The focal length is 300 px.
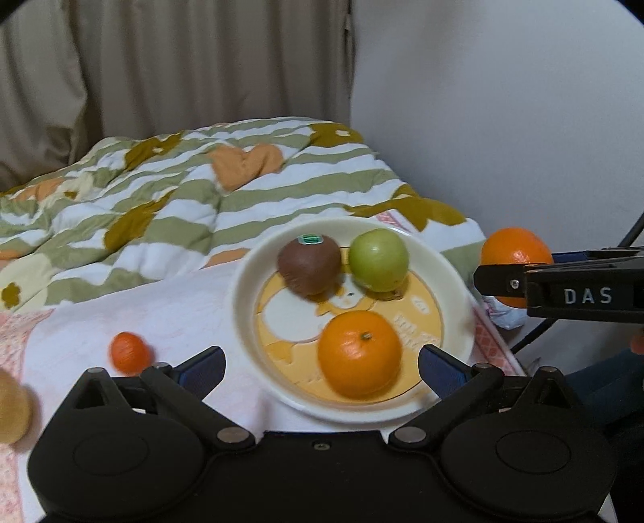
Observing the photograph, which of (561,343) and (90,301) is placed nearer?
(90,301)

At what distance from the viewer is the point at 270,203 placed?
2.259ft

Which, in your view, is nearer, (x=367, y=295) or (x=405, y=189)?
(x=367, y=295)

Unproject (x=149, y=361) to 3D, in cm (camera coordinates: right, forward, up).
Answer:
(-14.1, 21.0, -6.6)

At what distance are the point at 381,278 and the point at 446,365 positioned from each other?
5.49 inches

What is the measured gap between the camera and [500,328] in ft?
2.173

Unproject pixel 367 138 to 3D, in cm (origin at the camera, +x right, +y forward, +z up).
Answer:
(18.2, 112.9, 58.4)

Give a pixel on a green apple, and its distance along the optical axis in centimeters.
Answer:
(378, 260), 24.6 centimeters

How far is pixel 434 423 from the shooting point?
2.58 inches

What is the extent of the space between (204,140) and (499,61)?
903 mm

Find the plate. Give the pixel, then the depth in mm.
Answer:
(242, 306), 233 mm

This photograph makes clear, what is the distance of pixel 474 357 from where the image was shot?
0.770 feet

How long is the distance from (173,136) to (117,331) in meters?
1.010

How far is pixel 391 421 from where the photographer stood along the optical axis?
0.198 metres

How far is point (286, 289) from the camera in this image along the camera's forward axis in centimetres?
26.8

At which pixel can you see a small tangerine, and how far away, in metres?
(129, 353), 0.193 metres

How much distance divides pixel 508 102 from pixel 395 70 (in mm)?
461

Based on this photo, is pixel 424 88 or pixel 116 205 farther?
pixel 424 88

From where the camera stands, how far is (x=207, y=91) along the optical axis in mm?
1009

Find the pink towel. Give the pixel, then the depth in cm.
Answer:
(161, 314), 24.8 cm

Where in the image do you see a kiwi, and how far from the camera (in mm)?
(309, 266), 245 mm

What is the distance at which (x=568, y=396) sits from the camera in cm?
6.8
